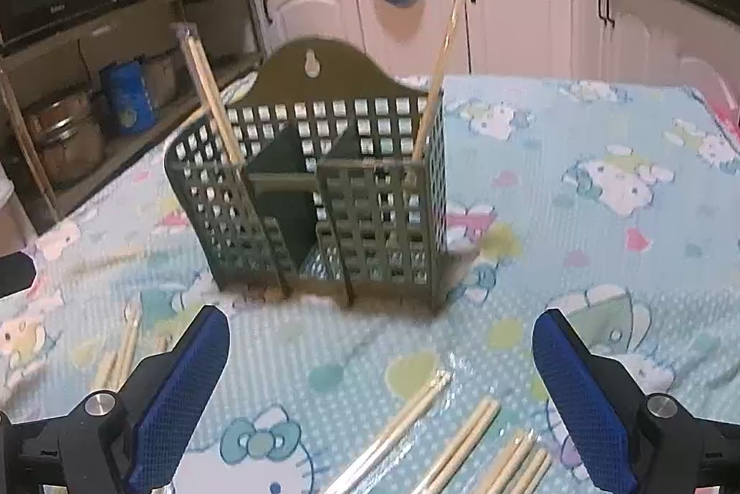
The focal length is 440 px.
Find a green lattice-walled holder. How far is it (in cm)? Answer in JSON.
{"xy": [331, 205], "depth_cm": 25.7}
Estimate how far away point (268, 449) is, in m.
0.206
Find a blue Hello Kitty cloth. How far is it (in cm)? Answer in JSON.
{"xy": [617, 209], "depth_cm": 33.6}
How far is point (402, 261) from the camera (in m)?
0.270
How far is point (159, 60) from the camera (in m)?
1.206
